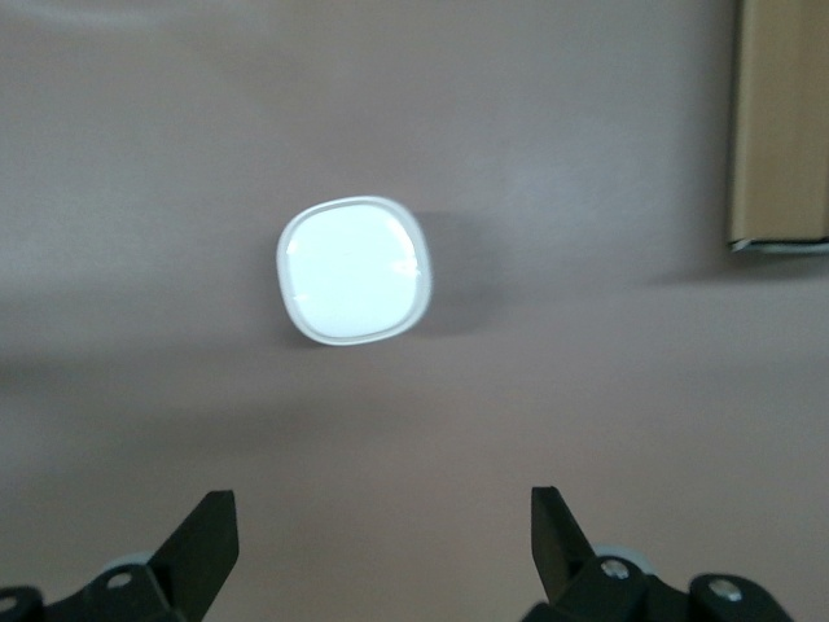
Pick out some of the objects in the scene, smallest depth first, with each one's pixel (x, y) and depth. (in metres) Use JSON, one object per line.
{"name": "white plastic container", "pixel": [352, 270], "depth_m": 0.446}
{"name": "brown cardboard box", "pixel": [780, 188], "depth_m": 0.546}

